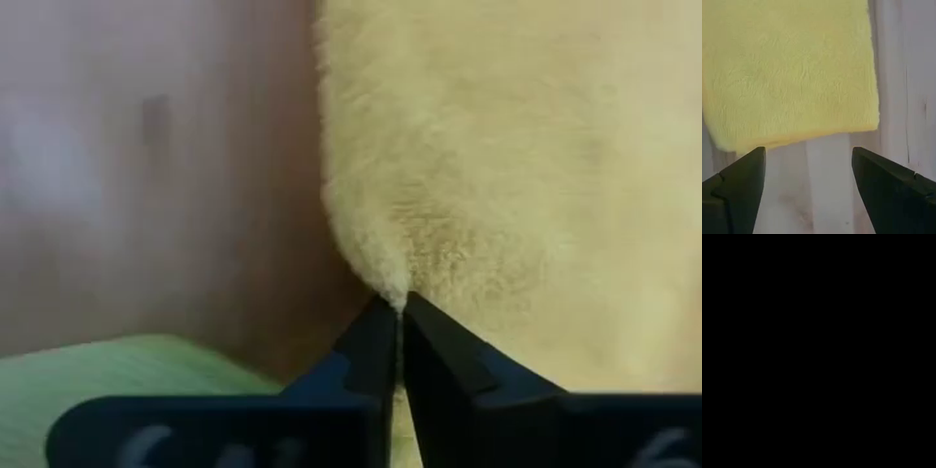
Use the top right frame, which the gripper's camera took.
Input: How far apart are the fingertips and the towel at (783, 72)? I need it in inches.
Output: 3.6 inches
